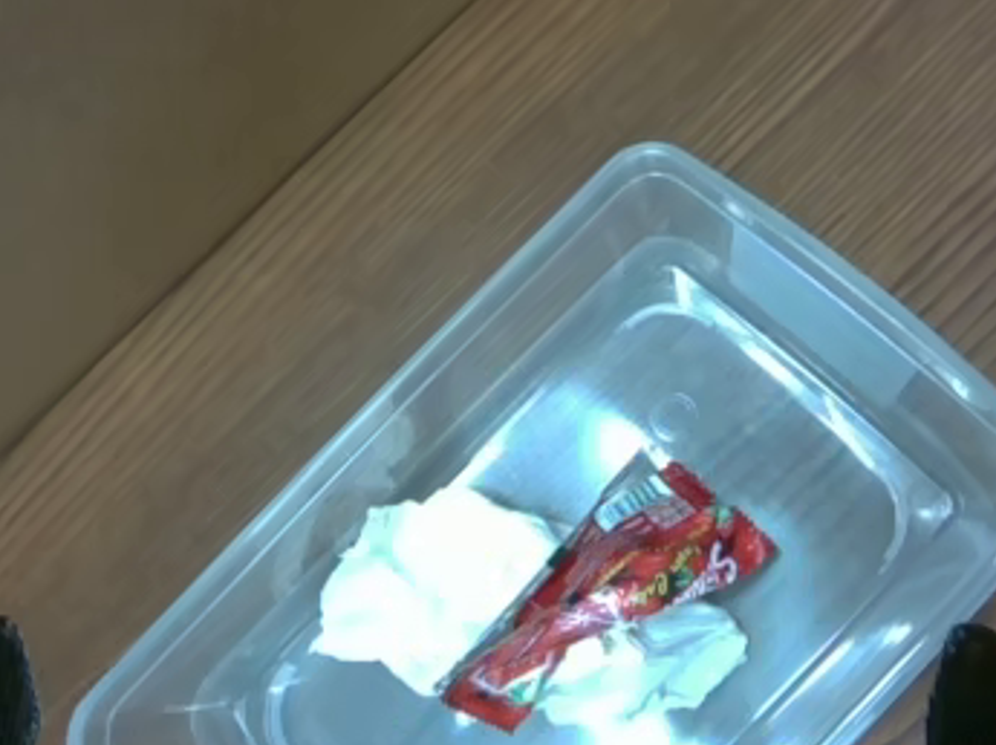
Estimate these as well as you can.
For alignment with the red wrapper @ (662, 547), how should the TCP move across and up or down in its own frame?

right: 7.0 cm, then down: 15.6 cm

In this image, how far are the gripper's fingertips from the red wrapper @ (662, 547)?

28.1 cm

